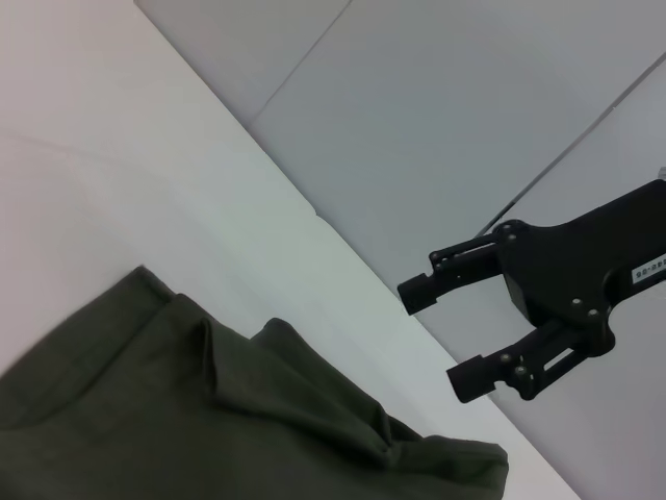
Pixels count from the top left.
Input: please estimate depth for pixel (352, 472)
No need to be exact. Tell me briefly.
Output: I'd estimate 41 centimetres.
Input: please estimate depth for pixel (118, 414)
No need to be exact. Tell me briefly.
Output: I'd estimate 30 centimetres.
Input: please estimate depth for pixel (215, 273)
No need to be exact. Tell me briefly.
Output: I'd estimate 50 centimetres.
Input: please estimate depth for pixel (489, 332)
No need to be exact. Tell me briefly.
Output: I'd estimate 80 centimetres.
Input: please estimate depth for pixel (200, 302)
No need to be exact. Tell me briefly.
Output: I'd estimate 45 centimetres.
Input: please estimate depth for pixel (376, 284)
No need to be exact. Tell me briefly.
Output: I'd estimate 83 centimetres.
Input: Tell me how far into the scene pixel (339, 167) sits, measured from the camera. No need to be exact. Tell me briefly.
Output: Looks like 89 centimetres.
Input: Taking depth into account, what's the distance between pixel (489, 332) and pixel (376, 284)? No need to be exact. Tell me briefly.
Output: roughly 16 centimetres
